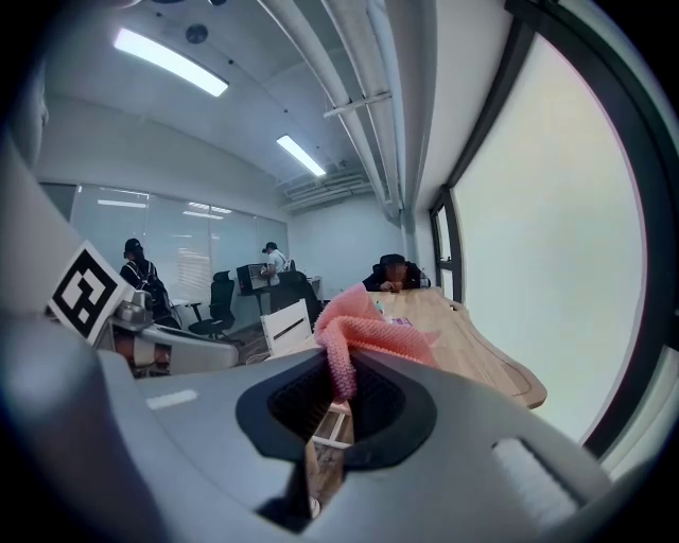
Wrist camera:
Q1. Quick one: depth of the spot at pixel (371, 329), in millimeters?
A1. 112

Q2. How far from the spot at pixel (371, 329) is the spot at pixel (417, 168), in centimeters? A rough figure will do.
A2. 194

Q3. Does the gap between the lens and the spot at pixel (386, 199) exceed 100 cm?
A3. Yes.

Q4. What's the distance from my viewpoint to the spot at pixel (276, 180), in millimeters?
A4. 3649

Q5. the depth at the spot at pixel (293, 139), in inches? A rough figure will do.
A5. 70

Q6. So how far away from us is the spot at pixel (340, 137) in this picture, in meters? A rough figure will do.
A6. 2.33

